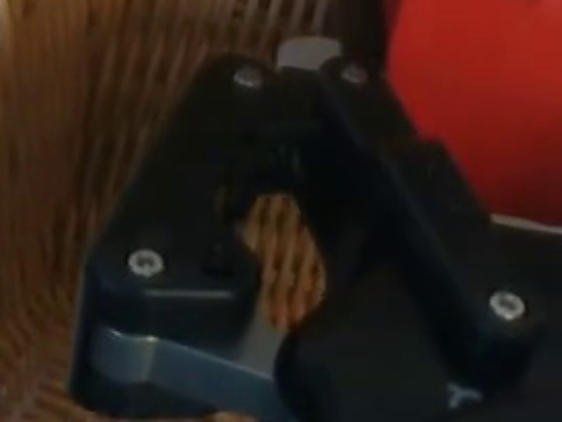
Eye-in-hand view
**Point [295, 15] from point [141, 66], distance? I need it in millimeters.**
41 mm

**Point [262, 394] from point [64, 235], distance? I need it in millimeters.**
198 mm

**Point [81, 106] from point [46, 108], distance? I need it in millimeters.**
24 mm

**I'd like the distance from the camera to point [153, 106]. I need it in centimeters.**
32.0 cm

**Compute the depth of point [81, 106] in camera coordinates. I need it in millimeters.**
315 mm

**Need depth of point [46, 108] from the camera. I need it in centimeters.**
29.2 cm

